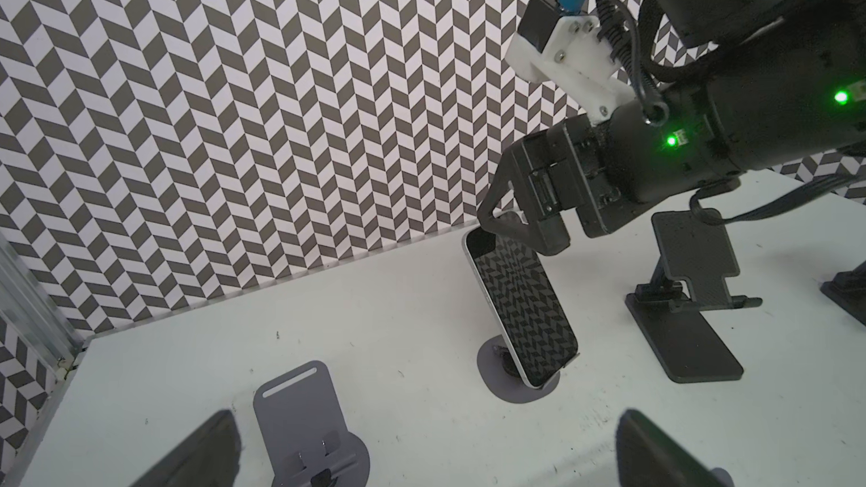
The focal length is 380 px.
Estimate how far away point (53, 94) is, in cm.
41.0
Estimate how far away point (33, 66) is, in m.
0.394
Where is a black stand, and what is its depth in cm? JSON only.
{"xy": [697, 261], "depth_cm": 36.8}
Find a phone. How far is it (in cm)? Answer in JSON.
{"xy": [542, 343], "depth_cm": 35.0}
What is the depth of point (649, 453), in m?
0.075
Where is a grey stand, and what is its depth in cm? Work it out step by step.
Position in the image: (319, 457)
Opposite edges: (267, 450), (355, 435)
Span in the image = √((355 - 267)² + (450 - 435)²) = 89 px
True span ≈ 6.8 cm
Distance from the camera = focal length × true span / span in the image = 380 × 6.8 / 89 = 29.0 cm
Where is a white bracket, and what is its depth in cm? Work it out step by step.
Position in the image: (576, 62)
Opposite edges: (550, 37), (593, 124)
Span in the image = √((593 - 550)² + (124 - 37)²) = 97 px
True span ≈ 5.7 cm
Distance from the camera = focal length × true span / span in the image = 380 × 5.7 / 97 = 22.3 cm
